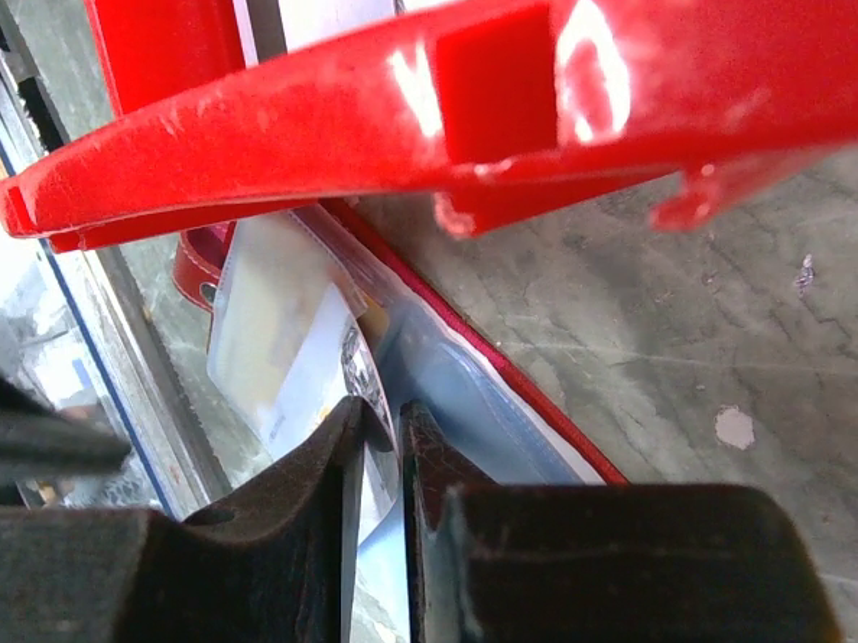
Question: how far r the fingers from the holder at (519, 415)
Answer: About 3.5 cm

Question: how far r the fingers from the white card at (321, 367)
Answer: About 2.5 cm

